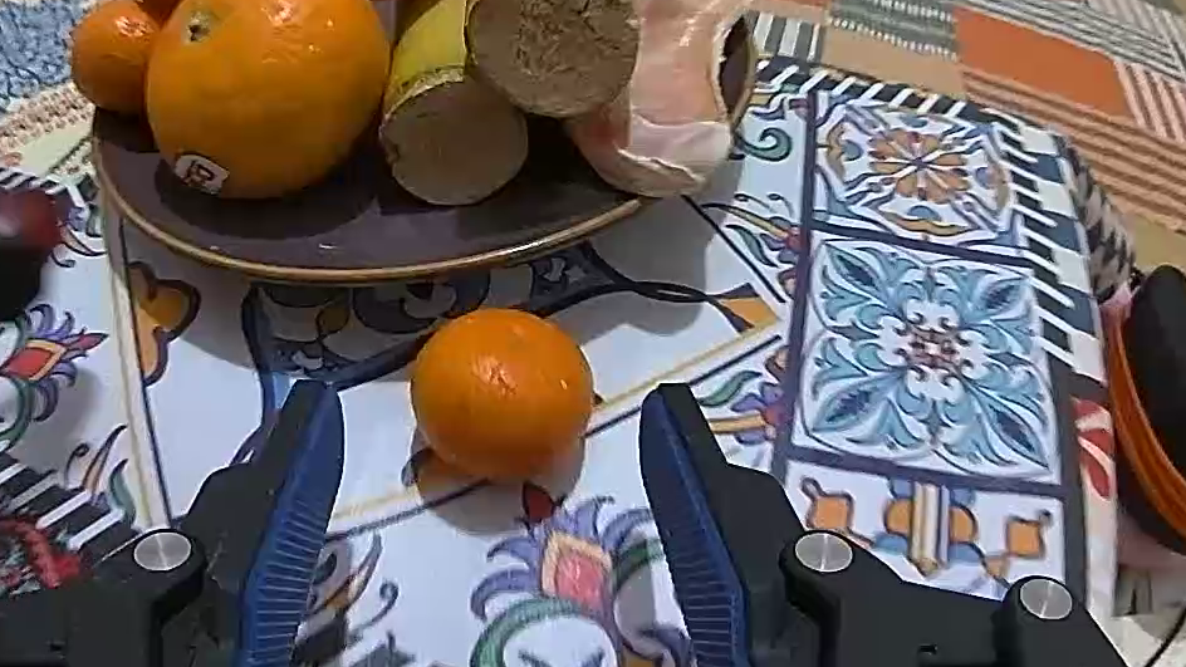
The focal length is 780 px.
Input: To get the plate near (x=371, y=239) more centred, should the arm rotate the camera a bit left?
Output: Yes
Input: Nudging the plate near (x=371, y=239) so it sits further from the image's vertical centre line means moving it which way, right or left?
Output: Left
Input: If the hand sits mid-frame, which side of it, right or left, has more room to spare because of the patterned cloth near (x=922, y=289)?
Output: Left
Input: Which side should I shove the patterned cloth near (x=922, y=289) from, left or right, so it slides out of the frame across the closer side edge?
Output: Left
